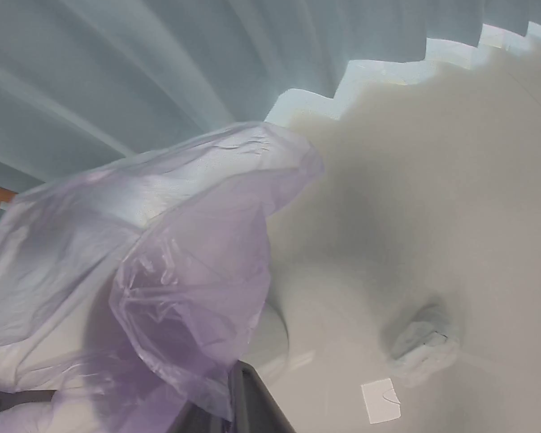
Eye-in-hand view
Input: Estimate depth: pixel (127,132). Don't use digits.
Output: thirty-eight centimetres
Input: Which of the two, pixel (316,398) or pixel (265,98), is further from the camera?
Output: pixel (265,98)
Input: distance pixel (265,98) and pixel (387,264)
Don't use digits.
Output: thirty-eight centimetres
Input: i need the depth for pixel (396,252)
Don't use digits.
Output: thirty-two centimetres
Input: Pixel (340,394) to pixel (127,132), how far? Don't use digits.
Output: fifty-seven centimetres
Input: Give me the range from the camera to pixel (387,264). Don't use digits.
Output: thirty-two centimetres
